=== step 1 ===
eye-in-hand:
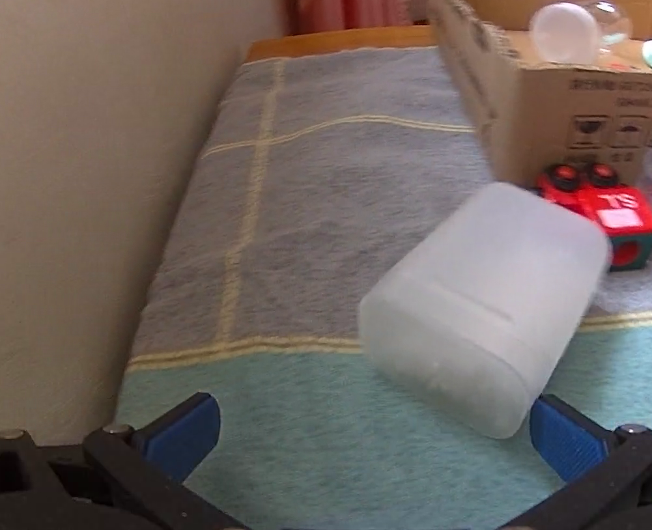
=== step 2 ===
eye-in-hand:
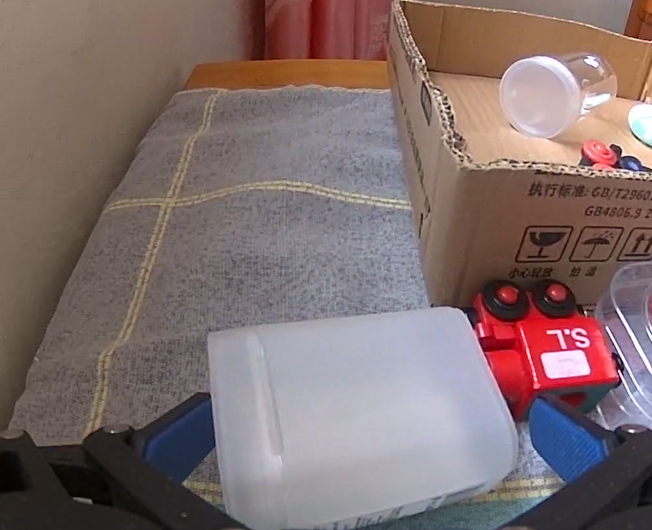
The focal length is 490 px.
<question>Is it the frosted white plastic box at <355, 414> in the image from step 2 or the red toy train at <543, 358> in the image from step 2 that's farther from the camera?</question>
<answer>red toy train</answer>
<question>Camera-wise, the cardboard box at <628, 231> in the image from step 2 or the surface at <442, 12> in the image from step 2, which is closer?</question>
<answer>cardboard box at <628, 231> in the image from step 2</answer>
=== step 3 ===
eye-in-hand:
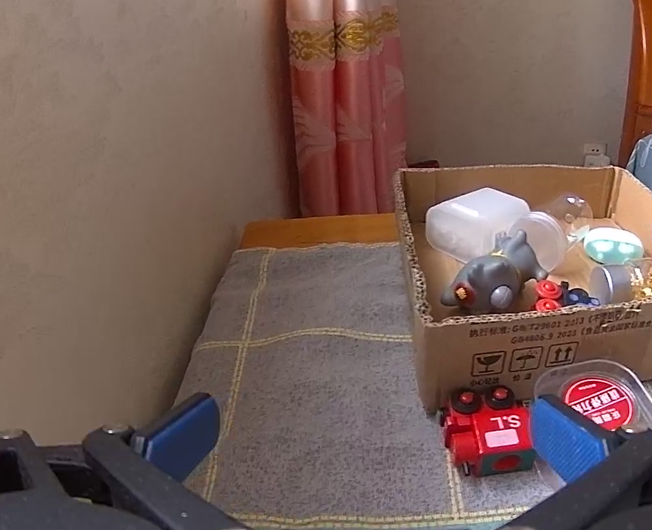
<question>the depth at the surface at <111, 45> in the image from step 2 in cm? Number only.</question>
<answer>26.7</answer>
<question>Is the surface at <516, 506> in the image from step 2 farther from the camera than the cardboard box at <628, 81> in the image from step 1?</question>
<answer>no</answer>
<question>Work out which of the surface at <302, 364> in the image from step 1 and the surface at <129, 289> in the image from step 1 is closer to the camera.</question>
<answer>surface at <302, 364> in the image from step 1</answer>
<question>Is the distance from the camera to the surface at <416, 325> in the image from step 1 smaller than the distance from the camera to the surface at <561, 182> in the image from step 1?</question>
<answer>yes</answer>
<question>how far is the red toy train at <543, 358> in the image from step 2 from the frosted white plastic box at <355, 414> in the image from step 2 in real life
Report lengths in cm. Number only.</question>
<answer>7.5</answer>
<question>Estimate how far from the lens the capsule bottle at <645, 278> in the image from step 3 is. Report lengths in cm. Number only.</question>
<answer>30.3</answer>
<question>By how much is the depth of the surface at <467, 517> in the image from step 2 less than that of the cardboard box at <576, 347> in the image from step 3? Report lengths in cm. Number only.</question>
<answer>12.6</answer>
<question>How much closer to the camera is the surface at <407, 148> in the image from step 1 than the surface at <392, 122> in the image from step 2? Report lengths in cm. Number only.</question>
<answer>4.2</answer>
